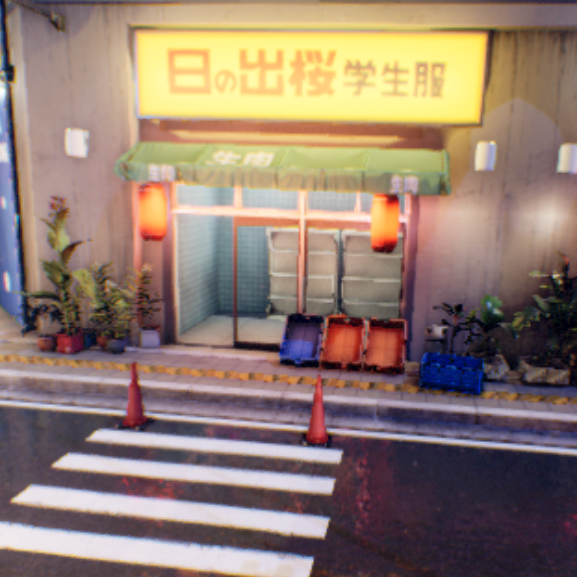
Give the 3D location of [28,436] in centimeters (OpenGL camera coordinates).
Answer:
(-319, -187, -763)

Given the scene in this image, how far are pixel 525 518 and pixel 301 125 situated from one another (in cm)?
709

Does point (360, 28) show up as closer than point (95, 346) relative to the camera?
Yes

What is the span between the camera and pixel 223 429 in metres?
7.85

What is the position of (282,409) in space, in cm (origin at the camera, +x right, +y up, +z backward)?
(-5, -174, -848)

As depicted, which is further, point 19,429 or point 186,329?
point 186,329

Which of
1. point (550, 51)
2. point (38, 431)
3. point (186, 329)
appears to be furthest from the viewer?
point (186, 329)

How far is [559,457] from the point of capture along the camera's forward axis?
7012 millimetres

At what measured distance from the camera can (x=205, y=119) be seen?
33.1 ft

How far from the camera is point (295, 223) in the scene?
10293 millimetres

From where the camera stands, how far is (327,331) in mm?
10095

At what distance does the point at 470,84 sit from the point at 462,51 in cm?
50

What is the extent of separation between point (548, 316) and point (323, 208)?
5.79 m

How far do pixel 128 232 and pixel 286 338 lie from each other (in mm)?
3279

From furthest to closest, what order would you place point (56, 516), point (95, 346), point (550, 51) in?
point (95, 346), point (550, 51), point (56, 516)

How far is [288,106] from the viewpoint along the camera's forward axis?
9.76m

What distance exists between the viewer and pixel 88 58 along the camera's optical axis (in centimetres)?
1021

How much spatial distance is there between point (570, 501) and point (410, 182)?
484 cm

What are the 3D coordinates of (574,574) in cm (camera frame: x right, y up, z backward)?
(247, -247, -482)

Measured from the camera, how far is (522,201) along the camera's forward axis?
9.35m

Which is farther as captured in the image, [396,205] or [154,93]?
[154,93]

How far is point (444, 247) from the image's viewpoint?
9738mm

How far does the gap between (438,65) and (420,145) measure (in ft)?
3.98
